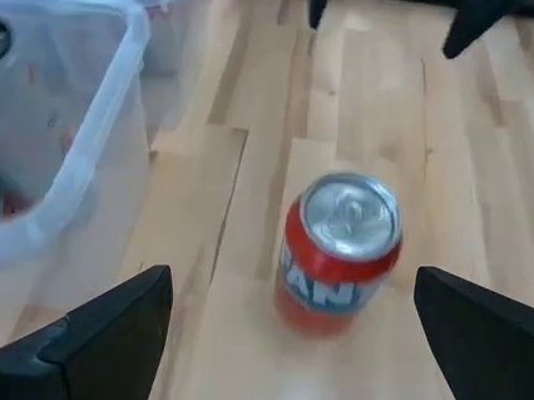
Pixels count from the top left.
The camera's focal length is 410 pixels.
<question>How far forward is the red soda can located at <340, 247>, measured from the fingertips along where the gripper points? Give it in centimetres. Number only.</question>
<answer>9.2</answer>
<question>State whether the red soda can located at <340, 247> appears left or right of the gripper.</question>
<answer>right</answer>
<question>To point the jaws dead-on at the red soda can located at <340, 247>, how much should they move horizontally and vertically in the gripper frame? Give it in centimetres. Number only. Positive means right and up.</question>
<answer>(3.1, -3.2)</answer>
